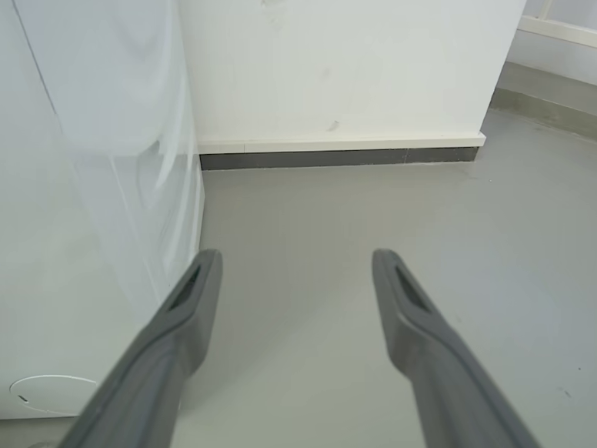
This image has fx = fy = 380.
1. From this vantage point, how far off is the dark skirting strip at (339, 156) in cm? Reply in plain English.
I'd say 94.7cm.
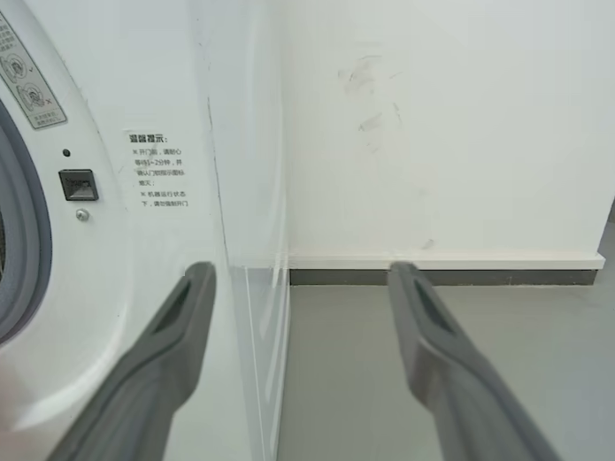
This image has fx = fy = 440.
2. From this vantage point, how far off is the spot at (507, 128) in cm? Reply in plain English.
I'd say 85.7cm.
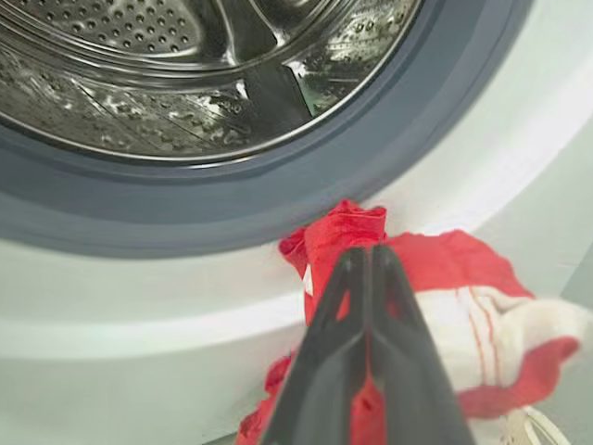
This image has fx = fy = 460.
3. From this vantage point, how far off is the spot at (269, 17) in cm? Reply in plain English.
I'd say 61.6cm.
